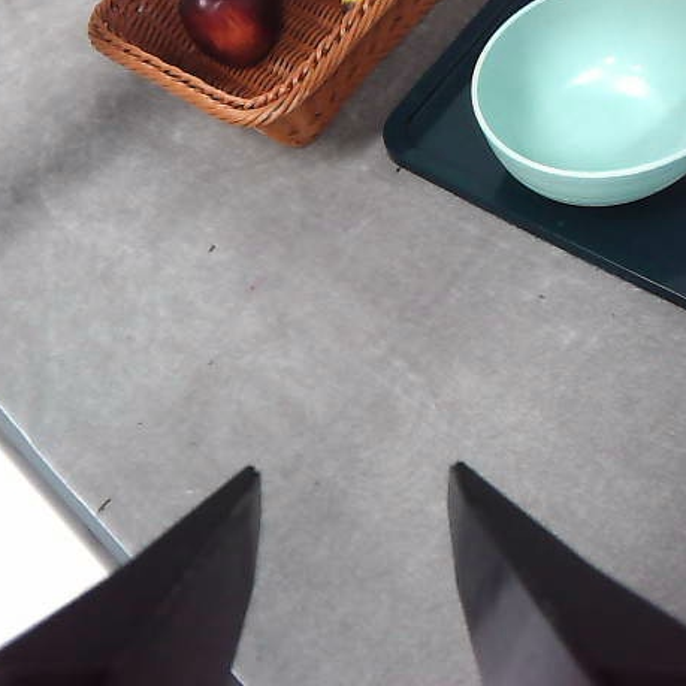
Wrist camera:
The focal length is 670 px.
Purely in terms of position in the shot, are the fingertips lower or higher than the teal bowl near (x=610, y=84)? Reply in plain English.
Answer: The fingertips are lower in the shot.
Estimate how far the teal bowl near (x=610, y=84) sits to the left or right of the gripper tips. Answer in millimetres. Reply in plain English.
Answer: To line the gripper up with the teal bowl near (x=610, y=84), it needs to move 139 mm to the right.
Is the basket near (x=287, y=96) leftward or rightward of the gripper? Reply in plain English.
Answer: Measured against the claw, the basket near (x=287, y=96) lies left.
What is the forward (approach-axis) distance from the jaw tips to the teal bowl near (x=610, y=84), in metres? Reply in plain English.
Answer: Depth-wise, along the approach, the teal bowl near (x=610, y=84) lies in front of the fingers by 0.28 m.
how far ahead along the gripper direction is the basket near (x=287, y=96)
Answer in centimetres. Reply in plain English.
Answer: Moving straight along its axis, the tool tip reaches the level of the basket near (x=287, y=96) after 28 cm.
